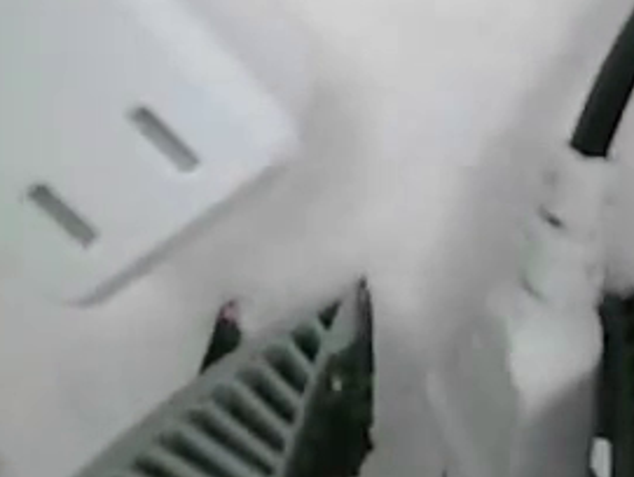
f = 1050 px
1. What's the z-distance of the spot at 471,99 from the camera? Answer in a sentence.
In this image, the depth of the spot at 471,99 is roughly 111 millimetres.
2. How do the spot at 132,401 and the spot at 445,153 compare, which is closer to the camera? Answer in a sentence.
Looking at the spot at 132,401 and the spot at 445,153, the camera sits closer to the spot at 445,153.
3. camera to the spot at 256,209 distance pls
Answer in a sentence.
The z-distance from the camera to the spot at 256,209 is 122 millimetres.
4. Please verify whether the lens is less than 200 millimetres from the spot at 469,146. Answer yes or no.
Yes
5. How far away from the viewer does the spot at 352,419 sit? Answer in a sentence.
The picture puts the spot at 352,419 at a depth of 115 millimetres.
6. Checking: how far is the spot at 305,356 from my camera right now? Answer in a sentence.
From where the picture was taken, the spot at 305,356 is about 119 millimetres away.
